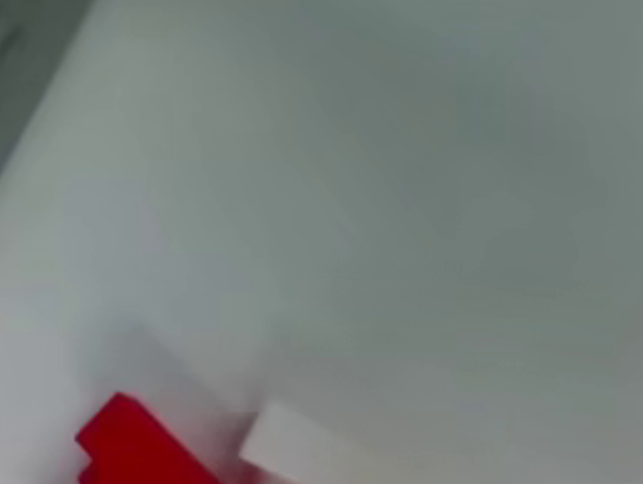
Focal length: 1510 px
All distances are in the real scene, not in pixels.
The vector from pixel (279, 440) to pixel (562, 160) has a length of six centimetres.
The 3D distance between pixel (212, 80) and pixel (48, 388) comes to five centimetres.
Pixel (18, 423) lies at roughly twenty-two centimetres from the camera.
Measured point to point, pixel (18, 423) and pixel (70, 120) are five centimetres apart.
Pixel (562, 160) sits twenty-two centimetres from the camera.
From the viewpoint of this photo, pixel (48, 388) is twenty-two centimetres away.
